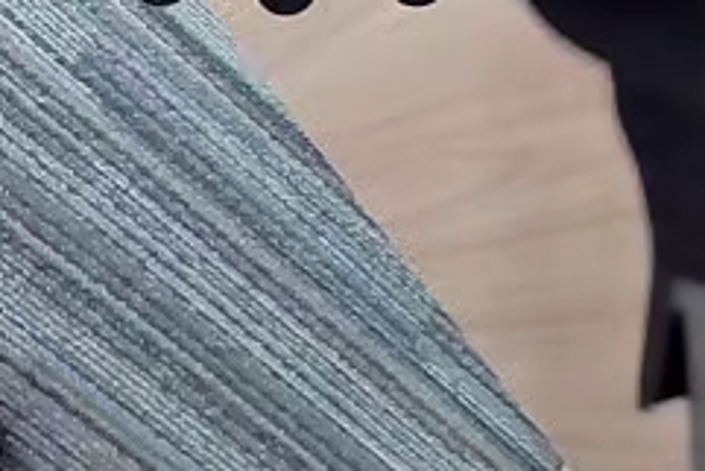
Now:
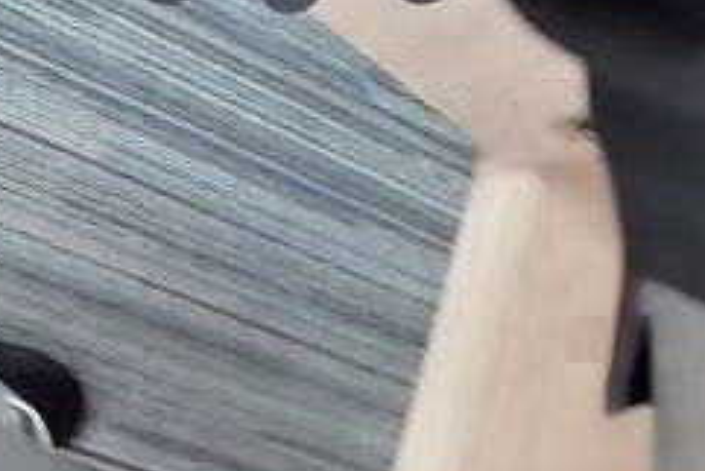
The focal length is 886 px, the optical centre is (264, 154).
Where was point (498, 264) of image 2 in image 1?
out of view
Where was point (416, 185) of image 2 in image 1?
out of view
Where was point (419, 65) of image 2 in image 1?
[514, 343]
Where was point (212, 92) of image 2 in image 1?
[212, 305]
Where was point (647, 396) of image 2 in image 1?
on the gripper
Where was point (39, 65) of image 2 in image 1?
out of view
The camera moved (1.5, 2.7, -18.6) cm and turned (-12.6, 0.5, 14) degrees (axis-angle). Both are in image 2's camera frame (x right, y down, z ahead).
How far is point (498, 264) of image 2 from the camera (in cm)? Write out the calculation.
In image 1: out of view, so can't triangulate
Depth by eye ≈ 66.7 cm
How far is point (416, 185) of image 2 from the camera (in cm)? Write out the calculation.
In image 1: out of view, so can't triangulate
Depth by eye ≈ 70.7 cm
